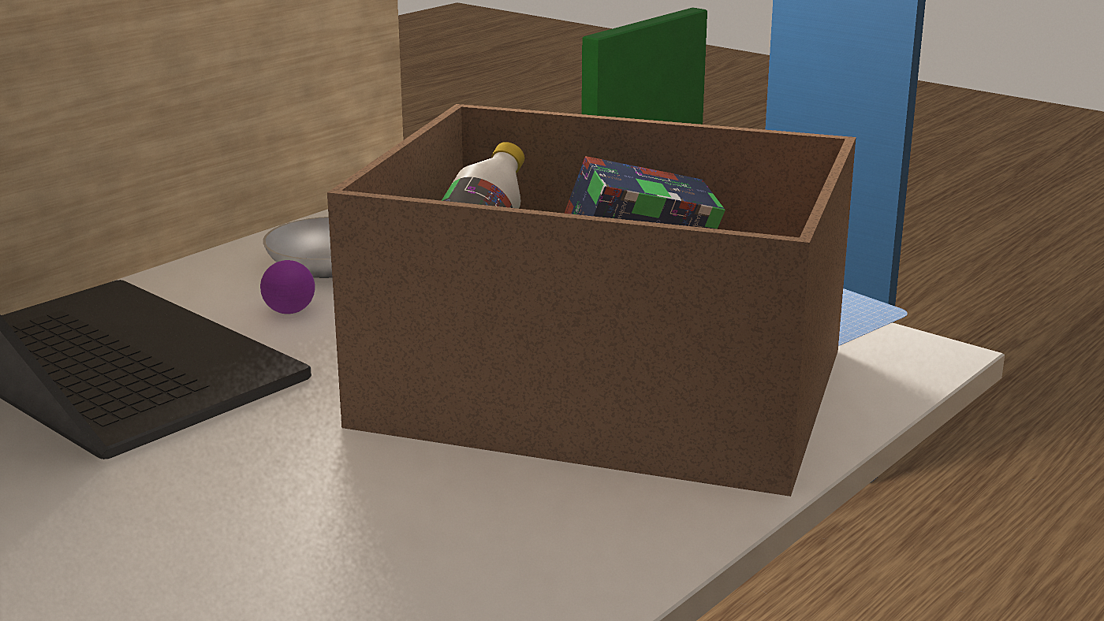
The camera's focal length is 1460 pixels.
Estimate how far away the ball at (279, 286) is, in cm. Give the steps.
Physical span ≈ 5.6 cm
Edge pixels: (260, 286), (315, 286)
Span in the image = 315 - 260 = 55 px
Depth = focal length × physical span / span in the image = 1460 × 5.6 / 55 = 148.7 cm
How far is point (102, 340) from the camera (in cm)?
144.2
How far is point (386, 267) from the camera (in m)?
1.222
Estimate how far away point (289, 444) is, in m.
1.270
